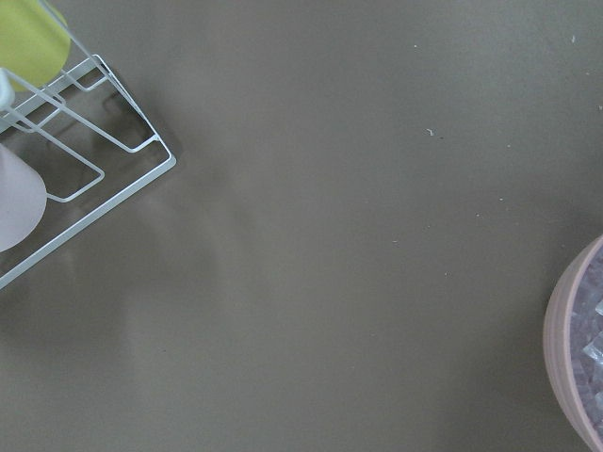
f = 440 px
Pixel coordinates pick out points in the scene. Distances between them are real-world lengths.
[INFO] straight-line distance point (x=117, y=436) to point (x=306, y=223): 231 millimetres
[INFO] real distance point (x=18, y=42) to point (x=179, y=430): 306 millimetres
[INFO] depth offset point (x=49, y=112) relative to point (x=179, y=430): 59 millimetres
